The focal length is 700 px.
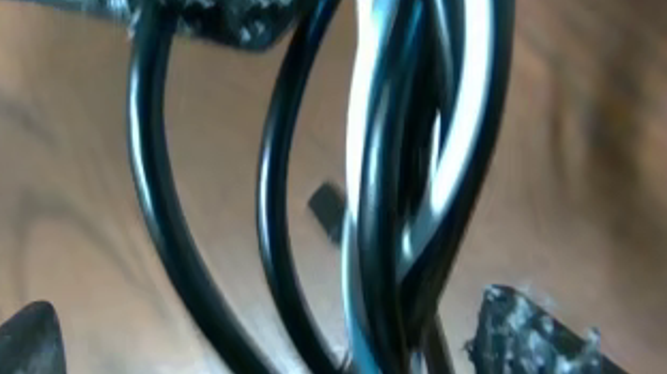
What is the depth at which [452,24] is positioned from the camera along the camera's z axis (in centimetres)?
9.3

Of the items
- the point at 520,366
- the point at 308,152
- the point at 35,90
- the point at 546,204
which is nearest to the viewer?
the point at 520,366

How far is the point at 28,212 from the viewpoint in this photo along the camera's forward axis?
36.9cm

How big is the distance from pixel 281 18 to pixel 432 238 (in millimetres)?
40

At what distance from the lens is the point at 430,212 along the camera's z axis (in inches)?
3.97

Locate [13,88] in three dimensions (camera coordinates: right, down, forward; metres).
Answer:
(-0.196, -0.060, 0.404)

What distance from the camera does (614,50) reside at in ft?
0.88

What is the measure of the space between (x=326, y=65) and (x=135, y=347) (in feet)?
0.51

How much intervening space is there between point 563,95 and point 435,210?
0.19 metres

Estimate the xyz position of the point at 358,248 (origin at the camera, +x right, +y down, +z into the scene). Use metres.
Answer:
(0.003, 0.009, 0.102)

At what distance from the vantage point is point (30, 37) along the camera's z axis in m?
0.41

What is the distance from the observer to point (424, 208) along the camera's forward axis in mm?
101

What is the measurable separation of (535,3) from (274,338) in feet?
0.57

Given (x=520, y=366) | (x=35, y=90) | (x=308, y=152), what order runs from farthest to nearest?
(x=35, y=90) > (x=308, y=152) > (x=520, y=366)

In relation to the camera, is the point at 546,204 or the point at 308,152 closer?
the point at 546,204

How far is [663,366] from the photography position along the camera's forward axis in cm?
23.9

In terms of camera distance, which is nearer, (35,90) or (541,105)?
(541,105)

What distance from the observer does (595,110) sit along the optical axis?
26.7 cm

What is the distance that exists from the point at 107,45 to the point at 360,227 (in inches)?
12.60

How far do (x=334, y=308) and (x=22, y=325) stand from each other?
20.5cm

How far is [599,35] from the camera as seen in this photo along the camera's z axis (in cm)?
27.3

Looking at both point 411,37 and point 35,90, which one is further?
point 35,90

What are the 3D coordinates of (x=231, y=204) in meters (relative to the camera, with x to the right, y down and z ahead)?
(-0.047, 0.008, 0.318)
